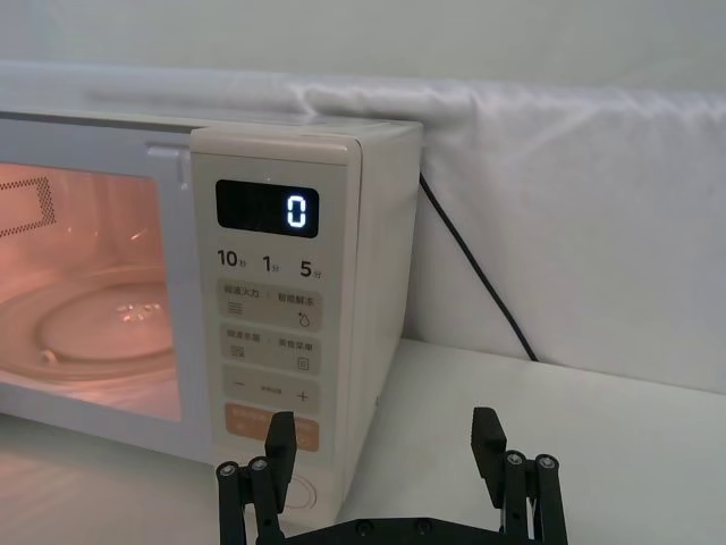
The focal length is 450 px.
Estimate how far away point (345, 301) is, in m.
0.226
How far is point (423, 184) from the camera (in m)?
0.488
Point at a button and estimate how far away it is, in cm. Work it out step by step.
Location: (247, 385)
Opposite edges: (224, 380), (318, 399)
Apparent span = √((318 − 224)² + (399 − 380)²) = 96 px
Real span ≈ 5.7 cm
Distance from the camera = focal length × real span ÷ apparent span = 450 × 5.7 ÷ 96 = 26.7 cm
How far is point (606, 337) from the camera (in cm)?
49.5
